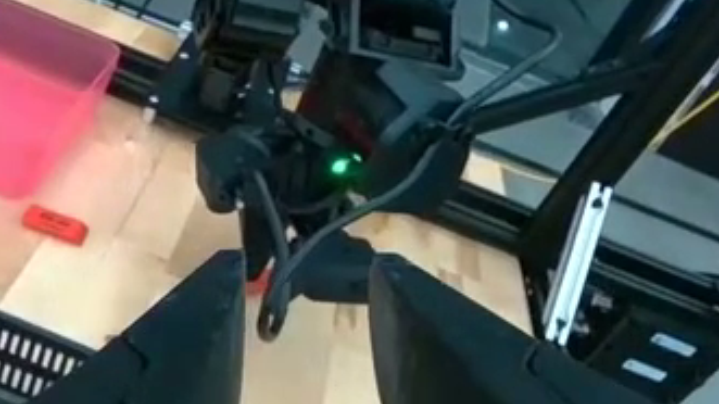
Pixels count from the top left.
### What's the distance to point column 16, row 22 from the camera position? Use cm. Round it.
63

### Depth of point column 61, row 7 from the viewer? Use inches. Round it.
31

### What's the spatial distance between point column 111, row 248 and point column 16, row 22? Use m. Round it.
0.27

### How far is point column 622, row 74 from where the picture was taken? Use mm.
662

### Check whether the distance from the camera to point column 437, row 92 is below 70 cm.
yes

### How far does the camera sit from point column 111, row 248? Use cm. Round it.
54

